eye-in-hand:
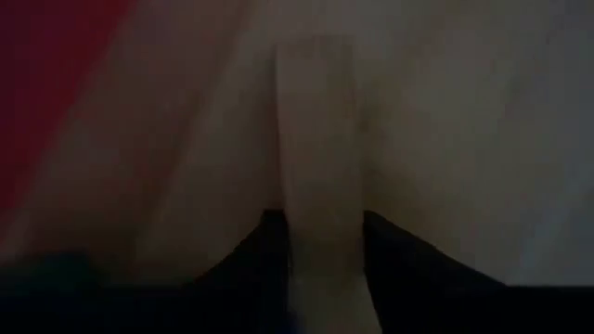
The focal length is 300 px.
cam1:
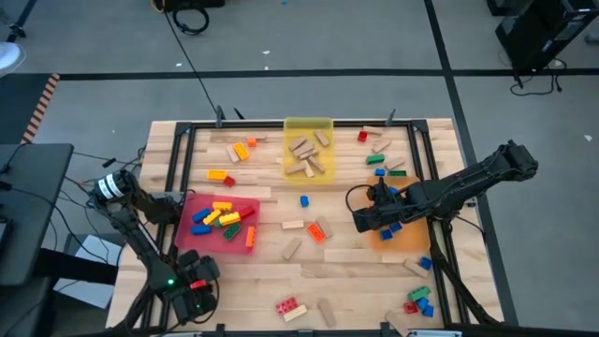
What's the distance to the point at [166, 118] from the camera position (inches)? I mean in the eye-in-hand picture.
That's 4.1in.
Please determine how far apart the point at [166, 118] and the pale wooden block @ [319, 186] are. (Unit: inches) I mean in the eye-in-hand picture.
I'd say 2.3in.
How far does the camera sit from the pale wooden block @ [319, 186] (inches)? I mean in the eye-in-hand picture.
Its depth is about 3.9in.
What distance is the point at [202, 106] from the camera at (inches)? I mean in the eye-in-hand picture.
Looks like 4.1in.
